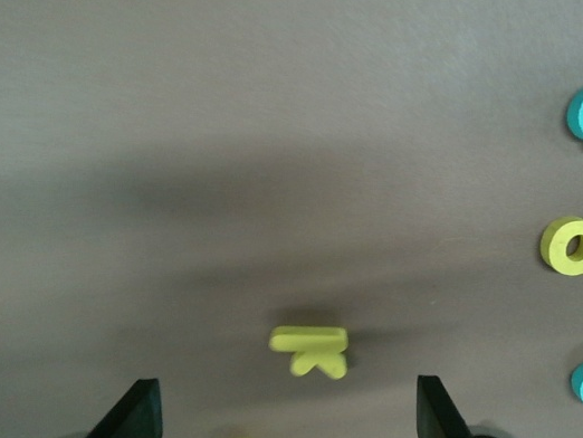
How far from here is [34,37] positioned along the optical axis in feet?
0.559

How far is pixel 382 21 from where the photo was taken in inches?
6.37

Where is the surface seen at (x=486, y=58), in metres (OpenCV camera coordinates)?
(0.076, -0.062, 0.163)

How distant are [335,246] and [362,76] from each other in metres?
0.070

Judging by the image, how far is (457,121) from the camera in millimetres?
169

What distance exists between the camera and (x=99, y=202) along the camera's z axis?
18.6 cm

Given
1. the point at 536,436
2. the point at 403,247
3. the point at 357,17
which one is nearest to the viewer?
the point at 357,17

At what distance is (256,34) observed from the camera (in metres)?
0.166

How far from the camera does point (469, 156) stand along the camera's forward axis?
0.567 feet

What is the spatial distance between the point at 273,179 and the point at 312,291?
0.052 metres

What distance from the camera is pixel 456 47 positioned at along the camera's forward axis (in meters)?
0.163

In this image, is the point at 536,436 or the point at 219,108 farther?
the point at 536,436

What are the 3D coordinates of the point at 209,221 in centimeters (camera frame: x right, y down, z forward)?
(-3.4, 0.1, 18.6)

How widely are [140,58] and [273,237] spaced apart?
0.087m

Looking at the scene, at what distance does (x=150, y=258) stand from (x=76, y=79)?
0.253 ft

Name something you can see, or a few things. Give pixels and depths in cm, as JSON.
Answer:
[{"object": "yellow a-shaped letter", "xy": [575, 247], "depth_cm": 18.0}]

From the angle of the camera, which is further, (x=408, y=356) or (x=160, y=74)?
(x=408, y=356)

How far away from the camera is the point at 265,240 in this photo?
18.6cm
